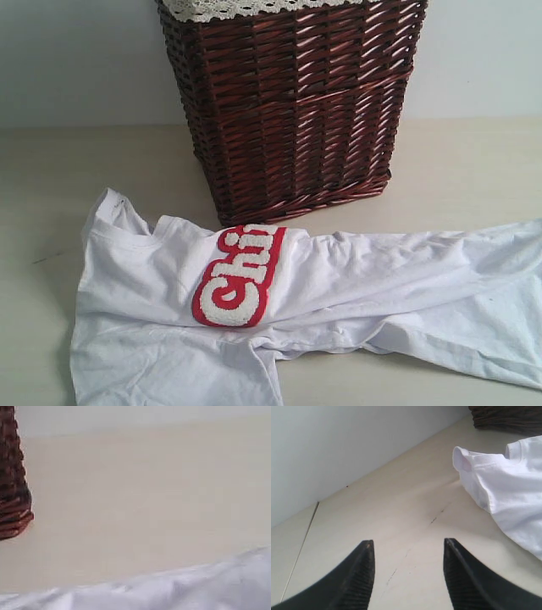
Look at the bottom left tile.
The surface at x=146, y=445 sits 62 cm from the camera.
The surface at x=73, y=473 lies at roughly 58 cm from the camera.
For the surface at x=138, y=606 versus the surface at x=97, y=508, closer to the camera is the surface at x=138, y=606.
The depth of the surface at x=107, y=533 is 47 cm.
